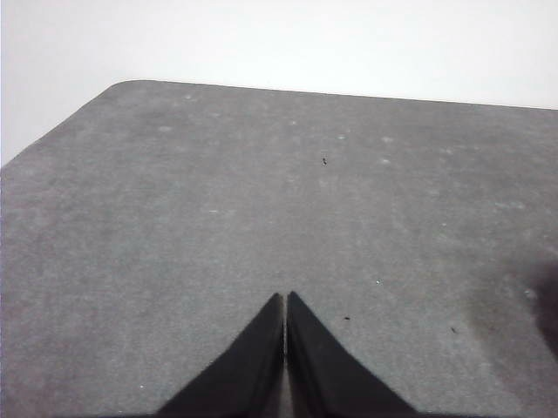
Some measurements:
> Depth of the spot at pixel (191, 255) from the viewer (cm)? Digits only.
32.1
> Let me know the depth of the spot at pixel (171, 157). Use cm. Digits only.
46.6
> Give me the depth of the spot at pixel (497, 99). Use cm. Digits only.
73.2
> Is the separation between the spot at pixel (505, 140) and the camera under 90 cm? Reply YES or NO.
YES
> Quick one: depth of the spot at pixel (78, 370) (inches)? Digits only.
9.0
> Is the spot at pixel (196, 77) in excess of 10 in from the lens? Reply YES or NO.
YES
